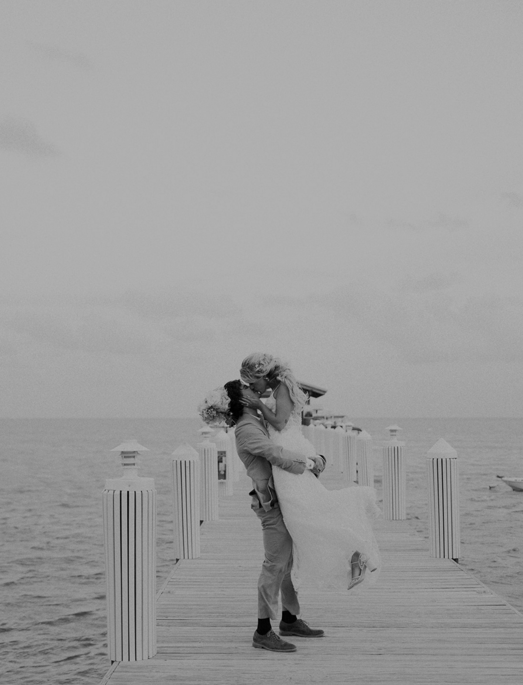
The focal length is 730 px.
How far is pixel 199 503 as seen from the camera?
8.69 meters

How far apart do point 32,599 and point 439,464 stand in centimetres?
825

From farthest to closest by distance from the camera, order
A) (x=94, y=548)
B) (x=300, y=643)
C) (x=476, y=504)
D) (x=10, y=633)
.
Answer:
(x=476, y=504) → (x=94, y=548) → (x=10, y=633) → (x=300, y=643)

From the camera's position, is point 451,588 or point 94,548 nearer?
point 451,588

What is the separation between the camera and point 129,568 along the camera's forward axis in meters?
4.71

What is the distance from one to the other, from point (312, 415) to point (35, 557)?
15106 millimetres

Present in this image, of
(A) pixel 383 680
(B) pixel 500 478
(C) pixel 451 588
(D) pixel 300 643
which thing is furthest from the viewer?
(B) pixel 500 478

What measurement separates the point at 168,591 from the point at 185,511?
161 centimetres

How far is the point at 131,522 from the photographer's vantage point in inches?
186

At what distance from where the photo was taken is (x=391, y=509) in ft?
36.9

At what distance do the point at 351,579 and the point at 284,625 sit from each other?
31.1 inches

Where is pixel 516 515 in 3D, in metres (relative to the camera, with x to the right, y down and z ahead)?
(8.34, 5.65, 23.83)

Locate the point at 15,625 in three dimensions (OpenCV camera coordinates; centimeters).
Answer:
(-371, 428, 1099)

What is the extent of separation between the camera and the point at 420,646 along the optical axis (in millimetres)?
5023

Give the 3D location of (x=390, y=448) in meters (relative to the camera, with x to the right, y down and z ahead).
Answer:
(1.95, 1.59, 10.98)

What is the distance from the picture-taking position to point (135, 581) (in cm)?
473

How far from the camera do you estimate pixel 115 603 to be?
4746mm

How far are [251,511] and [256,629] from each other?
750cm

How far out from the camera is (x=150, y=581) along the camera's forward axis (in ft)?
15.8

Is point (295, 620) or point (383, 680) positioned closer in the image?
point (383, 680)

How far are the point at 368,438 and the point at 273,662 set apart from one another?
29.1 feet

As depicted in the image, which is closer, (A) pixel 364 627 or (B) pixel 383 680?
(B) pixel 383 680

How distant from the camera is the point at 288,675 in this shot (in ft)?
14.7
